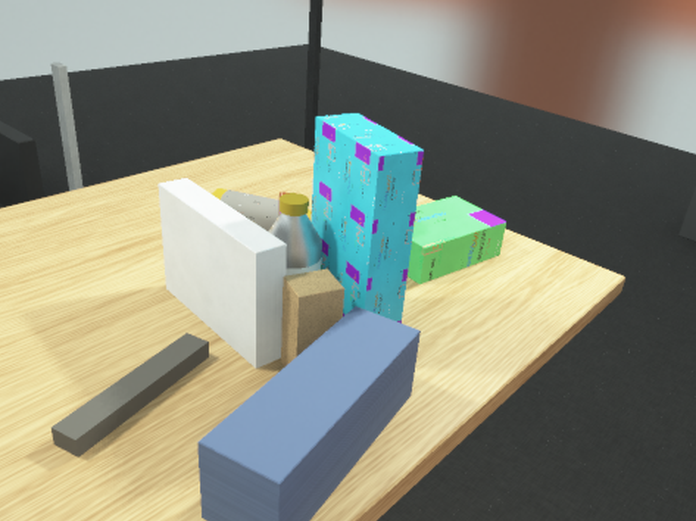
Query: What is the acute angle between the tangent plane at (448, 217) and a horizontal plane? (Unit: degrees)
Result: 0
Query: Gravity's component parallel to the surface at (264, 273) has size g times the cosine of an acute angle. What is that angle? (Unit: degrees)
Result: 0
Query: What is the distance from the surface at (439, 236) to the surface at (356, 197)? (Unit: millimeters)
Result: 258
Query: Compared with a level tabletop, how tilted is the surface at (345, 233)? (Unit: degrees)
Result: 90
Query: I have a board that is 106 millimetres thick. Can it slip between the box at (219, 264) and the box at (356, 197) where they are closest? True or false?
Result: false
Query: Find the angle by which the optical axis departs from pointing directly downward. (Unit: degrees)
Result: 61
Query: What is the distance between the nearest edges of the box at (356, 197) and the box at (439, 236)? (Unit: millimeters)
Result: 109
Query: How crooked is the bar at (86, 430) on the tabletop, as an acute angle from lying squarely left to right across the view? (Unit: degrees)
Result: 61
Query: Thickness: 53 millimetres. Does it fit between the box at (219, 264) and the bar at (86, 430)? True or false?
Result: false
